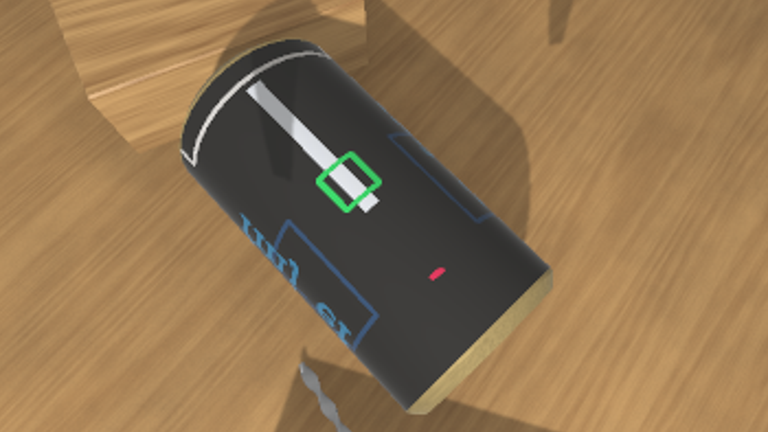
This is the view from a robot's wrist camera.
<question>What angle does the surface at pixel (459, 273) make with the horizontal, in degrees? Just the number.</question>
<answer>3</answer>
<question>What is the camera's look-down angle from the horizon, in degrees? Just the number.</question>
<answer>68</answer>
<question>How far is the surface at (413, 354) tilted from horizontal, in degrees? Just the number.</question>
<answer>42</answer>
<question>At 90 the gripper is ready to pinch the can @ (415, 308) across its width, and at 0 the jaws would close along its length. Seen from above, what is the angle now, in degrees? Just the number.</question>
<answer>45</answer>
